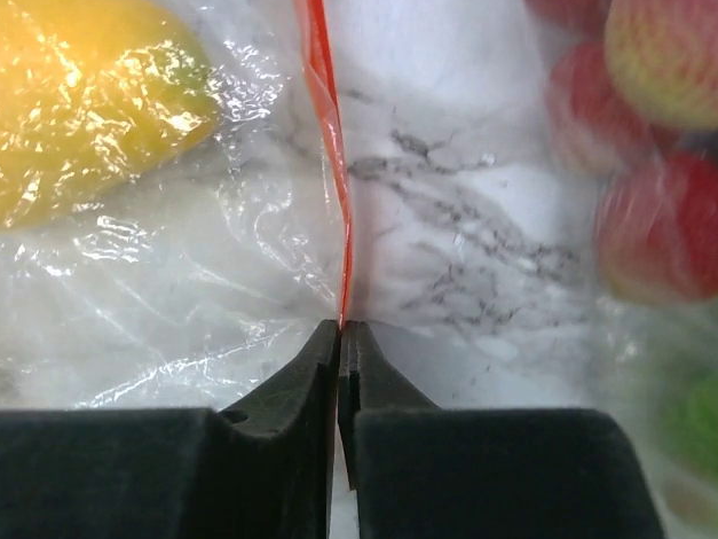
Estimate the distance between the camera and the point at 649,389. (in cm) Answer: 13.7 cm
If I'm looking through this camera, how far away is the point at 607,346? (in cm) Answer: 13.9 cm
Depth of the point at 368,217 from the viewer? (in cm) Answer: 15.3 cm
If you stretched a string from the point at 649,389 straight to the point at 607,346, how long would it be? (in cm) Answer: 1.8 cm
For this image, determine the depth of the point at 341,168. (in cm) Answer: 15.4 cm
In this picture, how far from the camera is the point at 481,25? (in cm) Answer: 14.5 cm
